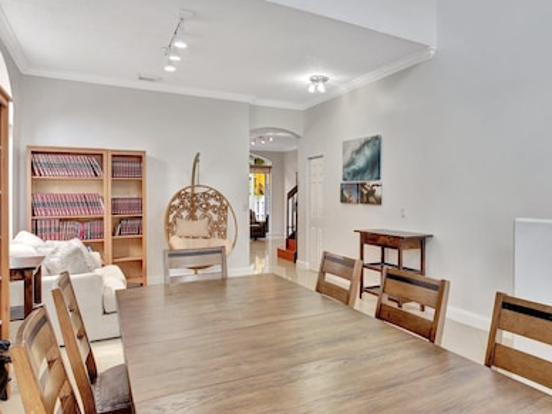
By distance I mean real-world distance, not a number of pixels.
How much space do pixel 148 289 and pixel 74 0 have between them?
99.1 inches

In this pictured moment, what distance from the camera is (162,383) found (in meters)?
1.30

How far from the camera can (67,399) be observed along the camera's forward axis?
1395 mm

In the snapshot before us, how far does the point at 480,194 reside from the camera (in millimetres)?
3870

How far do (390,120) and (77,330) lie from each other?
4177 mm

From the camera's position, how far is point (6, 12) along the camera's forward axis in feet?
12.9

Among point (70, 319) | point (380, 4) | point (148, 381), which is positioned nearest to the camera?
point (148, 381)

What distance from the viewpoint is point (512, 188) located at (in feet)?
11.6

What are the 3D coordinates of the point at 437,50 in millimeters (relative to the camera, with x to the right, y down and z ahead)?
(1676, -1620, 4324)

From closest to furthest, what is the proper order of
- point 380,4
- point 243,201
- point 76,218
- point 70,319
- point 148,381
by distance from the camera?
point 148,381, point 70,319, point 380,4, point 76,218, point 243,201

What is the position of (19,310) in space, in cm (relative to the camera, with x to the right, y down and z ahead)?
(-221, 91, 416)

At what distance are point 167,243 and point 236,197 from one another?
47.3 inches

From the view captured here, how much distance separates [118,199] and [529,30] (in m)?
5.01

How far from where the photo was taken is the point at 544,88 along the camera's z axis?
3274 millimetres

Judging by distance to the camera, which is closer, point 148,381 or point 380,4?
point 148,381

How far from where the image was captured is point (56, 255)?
414cm

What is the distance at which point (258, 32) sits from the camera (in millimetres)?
4088

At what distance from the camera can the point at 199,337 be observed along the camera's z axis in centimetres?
167

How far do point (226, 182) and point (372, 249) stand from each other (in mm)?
2403

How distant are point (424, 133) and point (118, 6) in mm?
3065

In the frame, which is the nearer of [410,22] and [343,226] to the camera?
[410,22]

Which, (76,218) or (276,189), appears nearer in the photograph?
(76,218)

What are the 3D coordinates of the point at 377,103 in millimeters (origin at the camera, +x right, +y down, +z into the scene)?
(1287, -1299, 5328)
